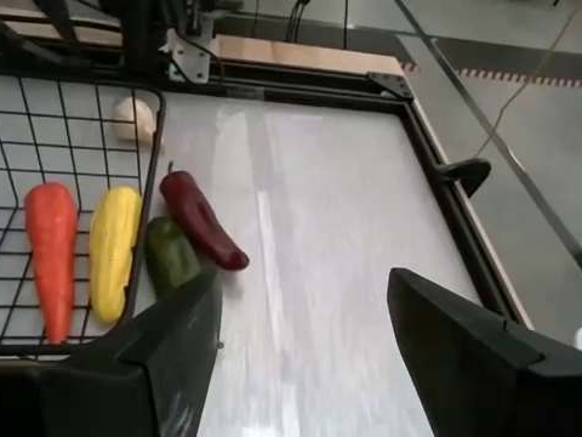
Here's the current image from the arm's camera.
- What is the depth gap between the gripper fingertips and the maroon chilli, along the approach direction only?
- 0.243 meters.
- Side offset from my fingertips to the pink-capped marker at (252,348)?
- Pink-capped marker not visible.
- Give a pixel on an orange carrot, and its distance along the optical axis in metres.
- (52,256), 0.316 meters
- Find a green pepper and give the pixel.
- (169,256)
